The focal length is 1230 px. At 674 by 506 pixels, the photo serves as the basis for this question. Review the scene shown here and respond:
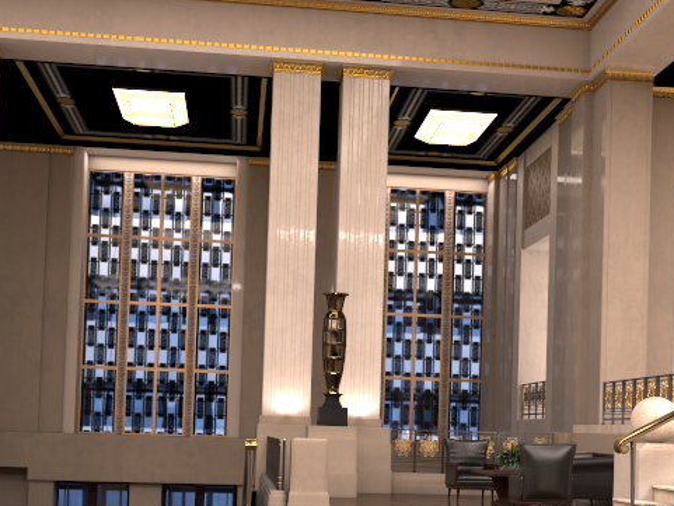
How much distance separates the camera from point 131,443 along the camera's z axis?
2409cm

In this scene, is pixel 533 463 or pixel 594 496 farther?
pixel 594 496

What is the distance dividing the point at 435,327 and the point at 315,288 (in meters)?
2.73

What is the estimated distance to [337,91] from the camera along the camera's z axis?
20322mm

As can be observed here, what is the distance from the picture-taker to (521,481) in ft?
43.8

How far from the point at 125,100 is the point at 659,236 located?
9125mm

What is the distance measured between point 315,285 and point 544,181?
5371 millimetres

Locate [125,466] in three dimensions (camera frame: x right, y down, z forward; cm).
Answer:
(-412, 415, 2402)

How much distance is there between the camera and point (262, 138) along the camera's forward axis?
2389 centimetres

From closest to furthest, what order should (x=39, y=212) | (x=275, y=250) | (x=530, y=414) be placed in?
(x=275, y=250) < (x=530, y=414) < (x=39, y=212)

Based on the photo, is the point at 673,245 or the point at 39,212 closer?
the point at 673,245

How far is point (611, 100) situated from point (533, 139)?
4464 mm

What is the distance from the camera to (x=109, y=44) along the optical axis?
18.5 meters

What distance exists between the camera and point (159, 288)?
25.5 metres

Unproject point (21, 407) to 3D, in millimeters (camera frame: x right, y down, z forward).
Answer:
(-6147, 3026, 24335)

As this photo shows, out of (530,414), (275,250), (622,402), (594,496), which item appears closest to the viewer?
(594,496)

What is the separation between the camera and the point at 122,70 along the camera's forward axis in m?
20.3

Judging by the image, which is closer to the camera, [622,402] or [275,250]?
[622,402]

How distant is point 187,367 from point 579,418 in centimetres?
965

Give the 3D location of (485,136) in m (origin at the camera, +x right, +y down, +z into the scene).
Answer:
(2.80, -2.17, 23.47)

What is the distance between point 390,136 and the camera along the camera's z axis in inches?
937

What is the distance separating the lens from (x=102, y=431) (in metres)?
25.0

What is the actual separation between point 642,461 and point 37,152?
53.8ft
